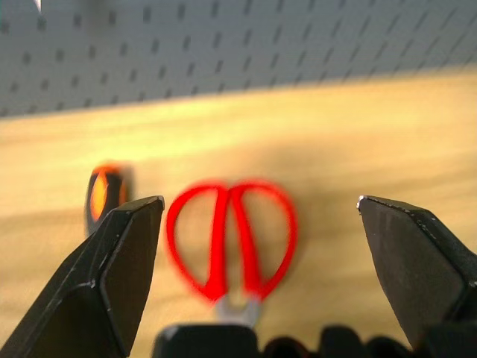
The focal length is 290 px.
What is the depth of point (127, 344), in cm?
7.0
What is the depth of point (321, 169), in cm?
23.1
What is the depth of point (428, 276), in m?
0.07
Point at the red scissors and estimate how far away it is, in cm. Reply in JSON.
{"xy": [258, 287], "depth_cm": 18.5}
